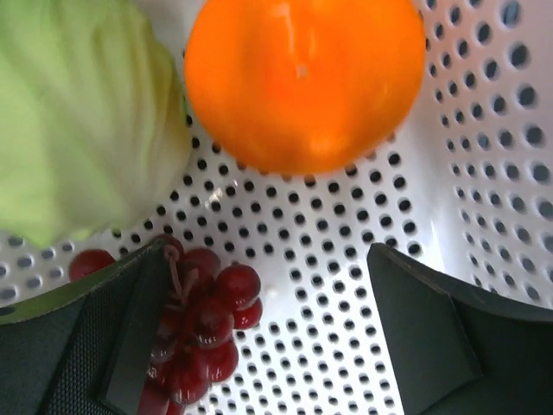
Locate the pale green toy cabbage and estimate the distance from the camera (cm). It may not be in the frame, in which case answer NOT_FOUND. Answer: (82, 121), 10.4 cm
